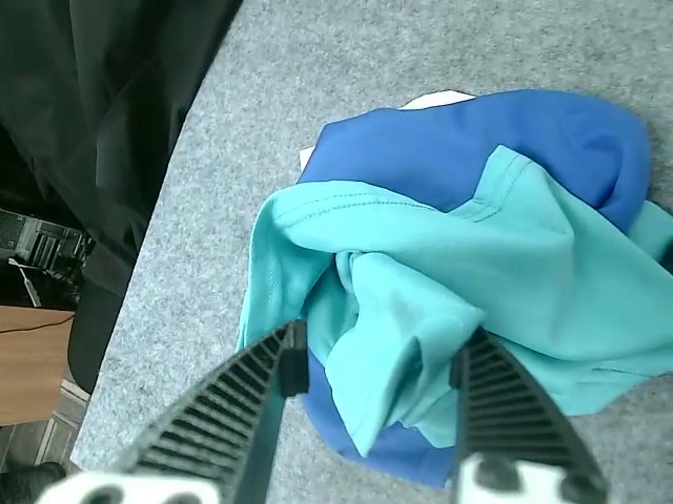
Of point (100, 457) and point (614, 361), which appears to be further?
point (100, 457)

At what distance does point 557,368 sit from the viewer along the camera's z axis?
23.1cm

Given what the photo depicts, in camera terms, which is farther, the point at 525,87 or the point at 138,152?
the point at 138,152

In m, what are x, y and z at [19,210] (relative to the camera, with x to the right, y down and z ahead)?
(-0.977, -0.133, 1.476)

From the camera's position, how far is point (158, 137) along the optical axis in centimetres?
45.7

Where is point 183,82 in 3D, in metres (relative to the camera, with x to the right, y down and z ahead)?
(-0.139, -0.157, 0.438)

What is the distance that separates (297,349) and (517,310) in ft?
0.43

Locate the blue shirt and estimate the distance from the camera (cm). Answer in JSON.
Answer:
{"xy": [473, 138], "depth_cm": 27.2}

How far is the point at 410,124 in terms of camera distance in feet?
0.93

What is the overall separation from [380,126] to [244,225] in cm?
15.3

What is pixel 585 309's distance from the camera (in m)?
0.23

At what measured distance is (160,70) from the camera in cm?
43.5

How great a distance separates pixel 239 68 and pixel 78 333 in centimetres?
73.1

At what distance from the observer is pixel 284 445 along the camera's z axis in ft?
1.12

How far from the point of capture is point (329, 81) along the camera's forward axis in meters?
0.38

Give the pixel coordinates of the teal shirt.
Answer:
(442, 284)

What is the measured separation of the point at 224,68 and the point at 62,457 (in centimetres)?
155.9

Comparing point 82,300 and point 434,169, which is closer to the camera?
point 434,169

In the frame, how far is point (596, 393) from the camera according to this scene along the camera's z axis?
10.03 inches
